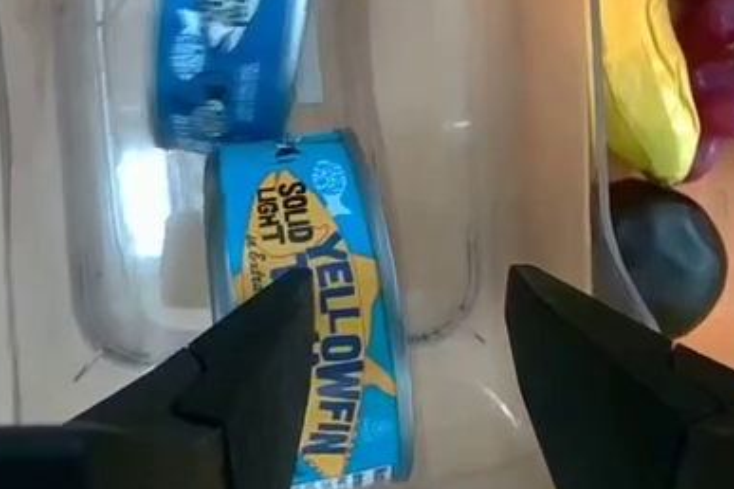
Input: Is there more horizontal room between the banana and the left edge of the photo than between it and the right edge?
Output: yes
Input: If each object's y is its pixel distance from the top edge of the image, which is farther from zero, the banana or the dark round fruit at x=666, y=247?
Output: the dark round fruit
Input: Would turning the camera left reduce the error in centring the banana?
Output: no
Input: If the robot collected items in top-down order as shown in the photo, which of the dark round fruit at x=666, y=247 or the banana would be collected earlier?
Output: the banana
